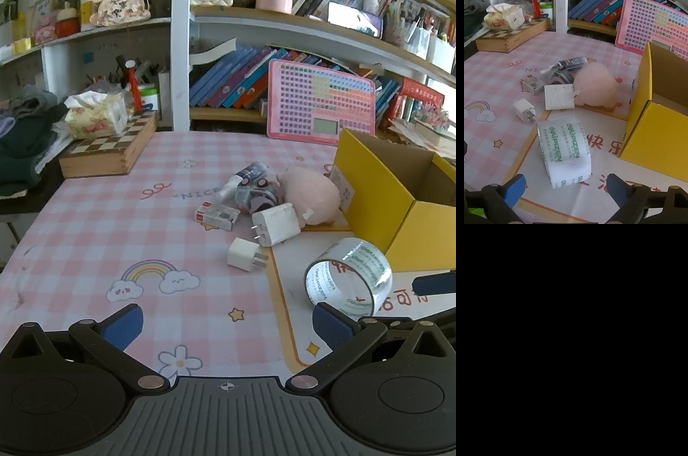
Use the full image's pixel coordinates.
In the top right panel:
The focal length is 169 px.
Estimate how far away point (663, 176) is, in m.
0.23
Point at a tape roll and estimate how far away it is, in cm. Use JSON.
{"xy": [564, 151], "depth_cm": 16.4}
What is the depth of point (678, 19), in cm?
36.8
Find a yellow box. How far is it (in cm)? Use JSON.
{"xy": [683, 142], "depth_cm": 16.7}
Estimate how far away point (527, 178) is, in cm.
22.5
